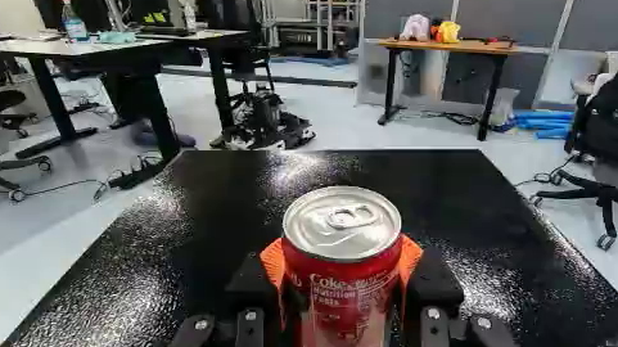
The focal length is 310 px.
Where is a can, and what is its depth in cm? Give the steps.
Location: (343, 230)
Edges: (294, 287), (392, 287)
Span in pixels = 392 − 294 = 98 px
True span ≈ 4.4 cm
Depth = focal length × true span ÷ span in pixels = 310 × 4.4 ÷ 98 = 13.9 cm
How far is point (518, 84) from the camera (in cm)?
278.5
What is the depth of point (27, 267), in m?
1.339
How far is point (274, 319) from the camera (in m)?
0.135
